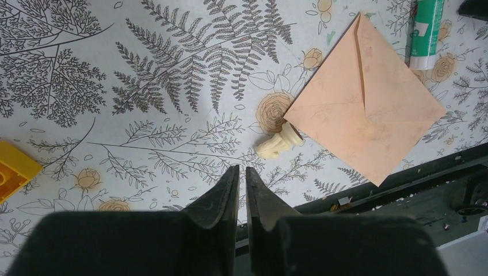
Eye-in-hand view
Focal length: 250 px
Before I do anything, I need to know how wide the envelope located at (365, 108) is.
Something like 111mm.

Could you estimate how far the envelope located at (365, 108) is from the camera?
About 246mm.

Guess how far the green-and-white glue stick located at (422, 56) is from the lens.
Somewhere near 226mm.

